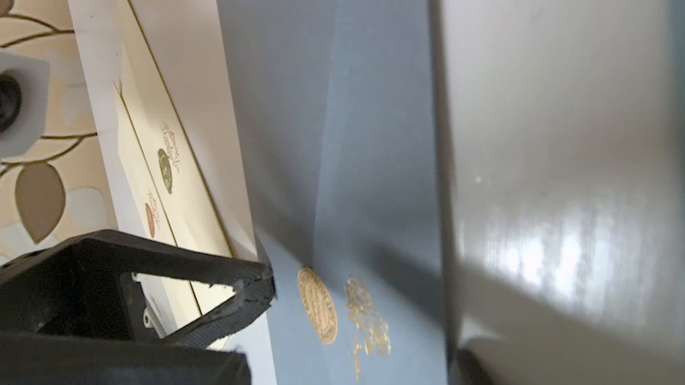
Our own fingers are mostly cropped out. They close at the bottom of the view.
How far left or right of the fingertips is the round gold seal at pixel x=314, y=295 (centimeters)?
left: 1.2 centimeters

Which ways, and how much each, should the gripper shift so its fingertips land on the blue envelope at pixel x=322, y=2?
1. left: 0.7 centimeters, down: 7.4 centimeters, forward: 4.2 centimeters 2. left: 0.7 centimeters, up: 7.4 centimeters, forward: 4.2 centimeters
2.

how far in front of the tool tip is the round gold seal at pixel x=314, y=295, along the approach
1. 0.7 centimeters 2. 1.3 centimeters 3. 4.3 centimeters 4. 2.4 centimeters
3.

